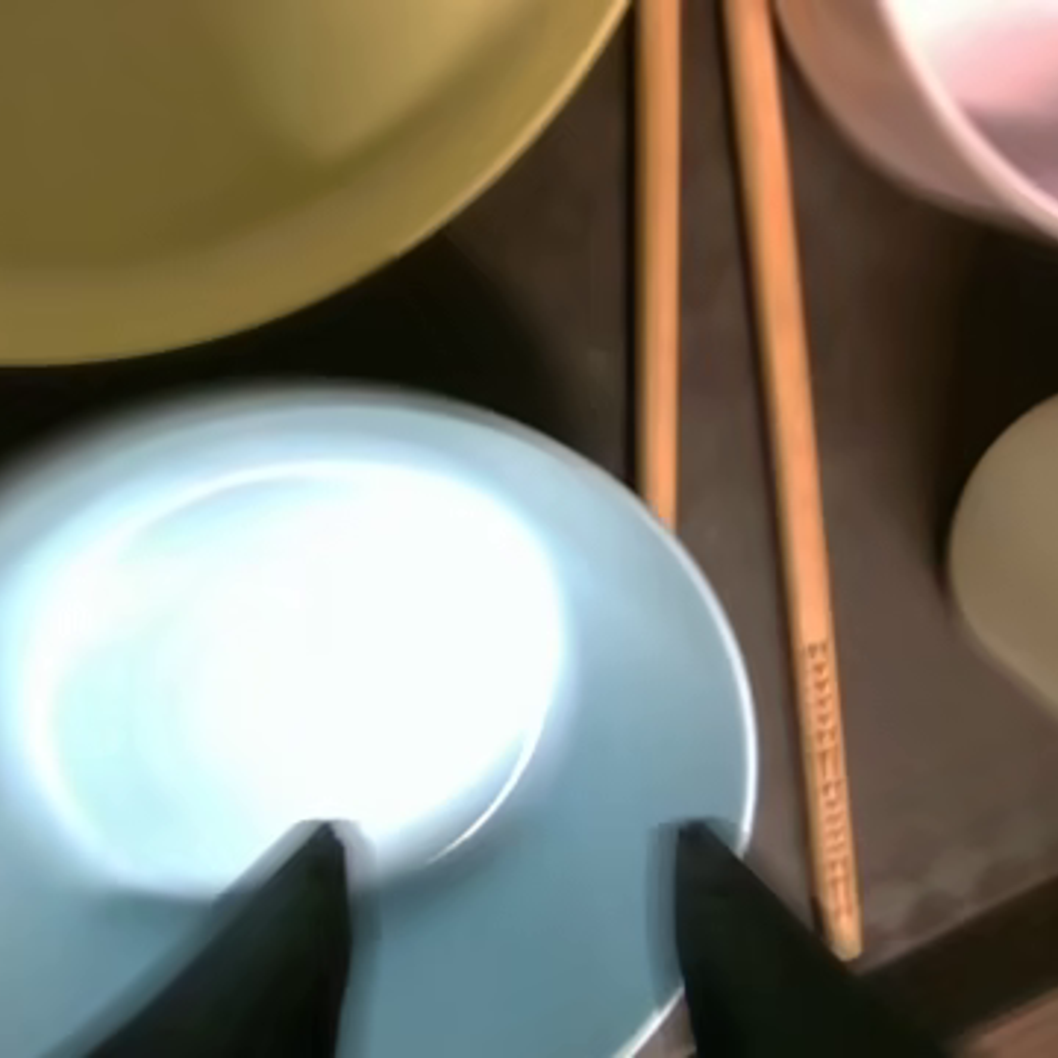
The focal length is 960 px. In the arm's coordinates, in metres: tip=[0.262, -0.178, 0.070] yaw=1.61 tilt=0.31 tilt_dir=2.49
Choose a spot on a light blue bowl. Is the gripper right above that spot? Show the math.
Light blue bowl: at (307, 603)
Spot straight below the gripper: (410, 634)
Gap right in the picture ~ -0.017 m
Gap up in the picture ~ 0.007 m
Picture right, in the arm's axes = (cos(yaw), sin(yaw)) = (cos(1.61), sin(1.61)) = (-0.039, 0.999)
Picture up, in the arm's axes = (-sin(yaw), cos(yaw)) = (-0.999, -0.039)
Move = gap right * picture right + gap up * picture up = -0.017 * (-0.039, 0.999) + 0.007 * (-0.999, -0.039) = (-0.006, -0.017) m
Target = tip + move = (0.262, -0.178) + (-0.006, -0.017) = (0.256, -0.195) m
Length of the move = sqrt((-0.006)**2 + (-0.017)**2) = 0.018 m
Lined up (within 0.02 m)? 0.018 < 0.02, so yes
